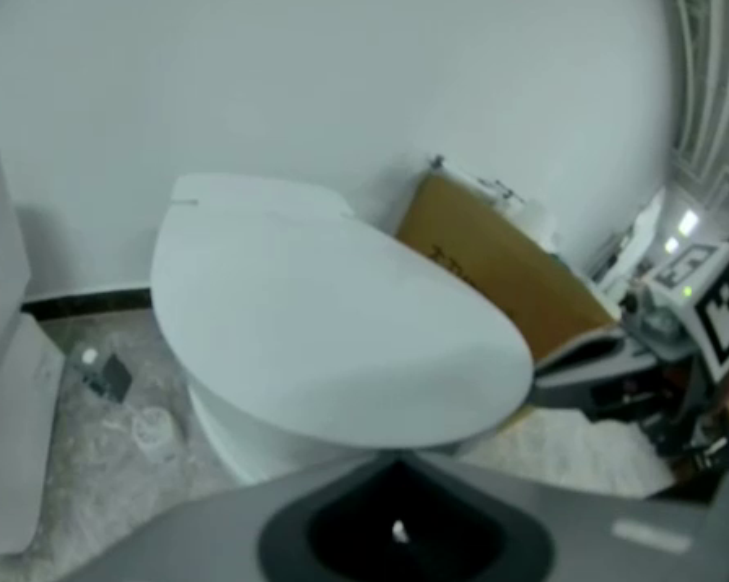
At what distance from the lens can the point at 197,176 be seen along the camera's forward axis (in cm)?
48.3

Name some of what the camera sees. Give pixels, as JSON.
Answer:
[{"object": "lid", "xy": [327, 329]}]

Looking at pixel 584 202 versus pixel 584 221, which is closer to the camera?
pixel 584 202

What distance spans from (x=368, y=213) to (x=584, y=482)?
1.676 meters

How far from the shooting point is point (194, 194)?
42.7cm

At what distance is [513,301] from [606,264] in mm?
3206

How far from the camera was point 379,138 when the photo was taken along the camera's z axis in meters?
0.740

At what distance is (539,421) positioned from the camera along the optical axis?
0.942 meters

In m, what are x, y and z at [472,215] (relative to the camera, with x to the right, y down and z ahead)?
(0.322, -0.240, 0.702)

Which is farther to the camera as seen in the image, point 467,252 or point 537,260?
point 467,252

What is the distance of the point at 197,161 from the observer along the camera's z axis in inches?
22.51

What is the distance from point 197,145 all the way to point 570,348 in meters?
0.831

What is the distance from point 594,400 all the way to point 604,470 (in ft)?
5.673

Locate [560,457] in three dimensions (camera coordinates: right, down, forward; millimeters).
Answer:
(961, 795, 799)

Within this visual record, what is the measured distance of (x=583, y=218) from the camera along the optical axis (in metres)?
1.635

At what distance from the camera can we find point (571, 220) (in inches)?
61.83

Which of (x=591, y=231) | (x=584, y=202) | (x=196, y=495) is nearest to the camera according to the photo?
(x=196, y=495)

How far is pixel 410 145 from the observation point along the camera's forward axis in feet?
2.593
